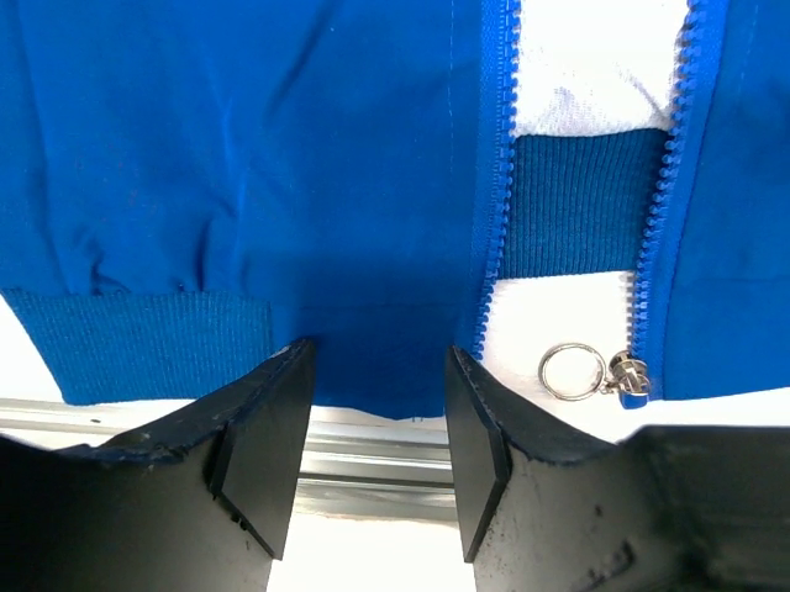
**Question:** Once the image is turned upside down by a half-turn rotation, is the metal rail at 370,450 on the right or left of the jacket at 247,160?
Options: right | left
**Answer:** left

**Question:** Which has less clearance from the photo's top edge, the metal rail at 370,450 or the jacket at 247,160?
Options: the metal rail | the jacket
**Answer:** the jacket

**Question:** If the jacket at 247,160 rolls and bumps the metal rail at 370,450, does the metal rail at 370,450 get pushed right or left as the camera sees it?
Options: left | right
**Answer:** right

